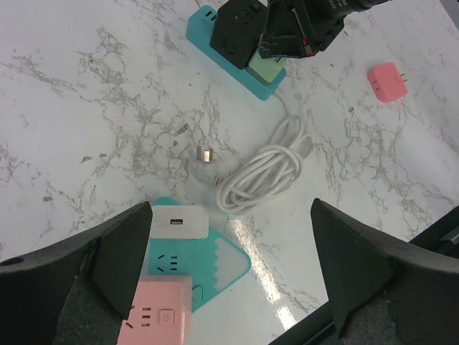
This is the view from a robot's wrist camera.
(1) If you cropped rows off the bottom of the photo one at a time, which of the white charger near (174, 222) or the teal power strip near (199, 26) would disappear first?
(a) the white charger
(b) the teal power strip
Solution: (a)
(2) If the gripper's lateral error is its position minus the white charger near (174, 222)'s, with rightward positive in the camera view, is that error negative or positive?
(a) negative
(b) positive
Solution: (b)
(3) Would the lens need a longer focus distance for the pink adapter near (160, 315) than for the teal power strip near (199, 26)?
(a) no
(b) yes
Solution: (a)
